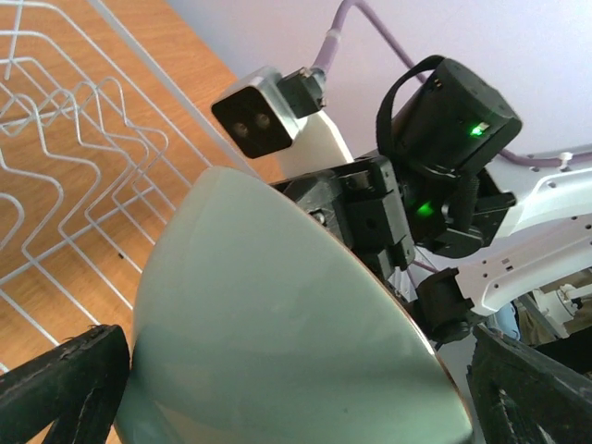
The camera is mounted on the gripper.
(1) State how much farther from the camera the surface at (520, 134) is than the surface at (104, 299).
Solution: approx. 35.5cm
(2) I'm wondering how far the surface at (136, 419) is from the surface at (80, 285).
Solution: approx. 24.9cm
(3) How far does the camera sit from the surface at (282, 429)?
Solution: approx. 7.8cm
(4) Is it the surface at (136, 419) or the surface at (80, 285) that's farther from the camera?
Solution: the surface at (80, 285)
